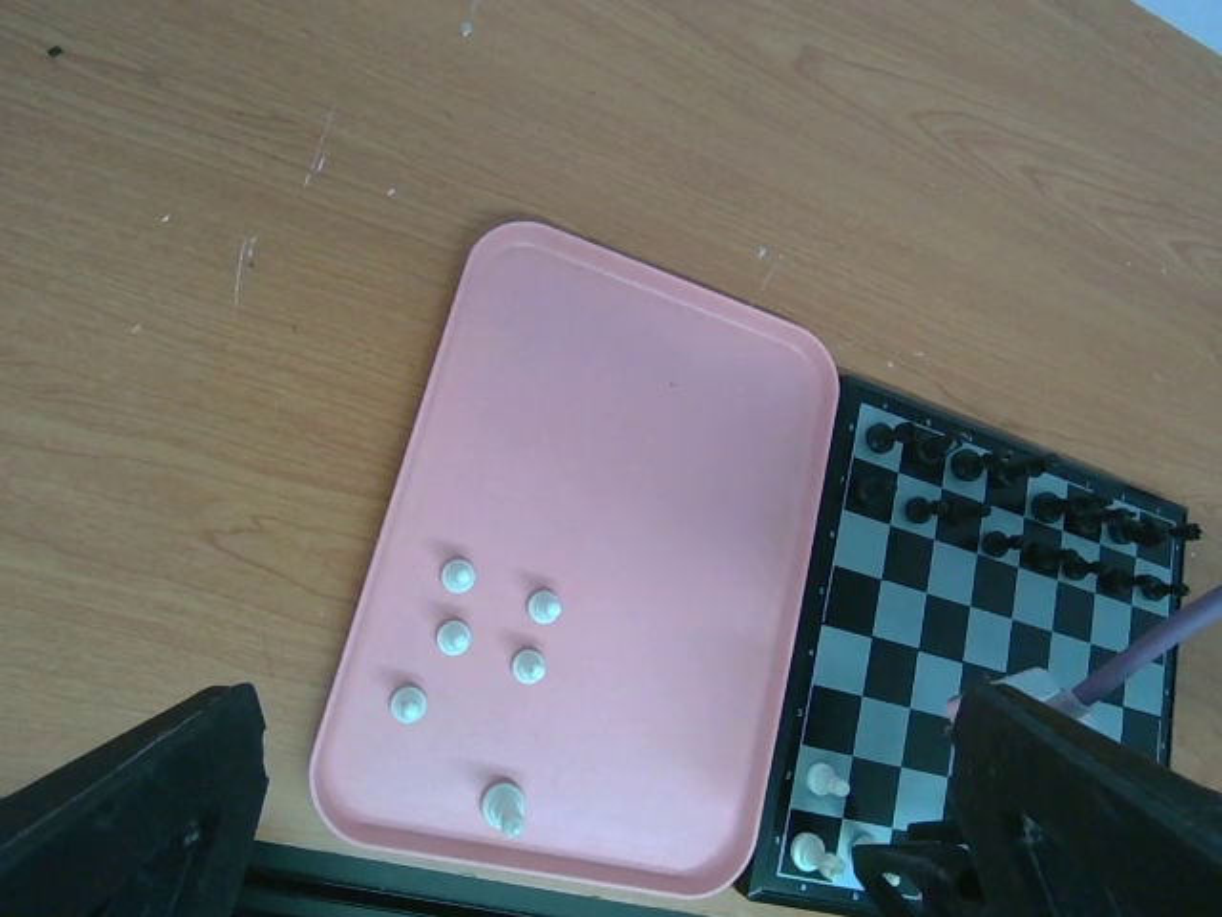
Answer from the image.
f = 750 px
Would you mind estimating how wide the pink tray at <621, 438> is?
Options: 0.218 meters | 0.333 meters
0.218 meters
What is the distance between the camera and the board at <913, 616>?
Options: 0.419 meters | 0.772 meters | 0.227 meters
0.419 meters
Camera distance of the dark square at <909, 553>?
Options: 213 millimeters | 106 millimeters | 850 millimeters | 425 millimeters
425 millimeters
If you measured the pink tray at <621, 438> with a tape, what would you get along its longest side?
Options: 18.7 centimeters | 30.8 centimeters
30.8 centimeters
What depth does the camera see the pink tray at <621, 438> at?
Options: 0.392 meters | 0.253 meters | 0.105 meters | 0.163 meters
0.392 meters
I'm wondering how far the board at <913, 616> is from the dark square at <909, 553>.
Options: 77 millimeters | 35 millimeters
35 millimeters
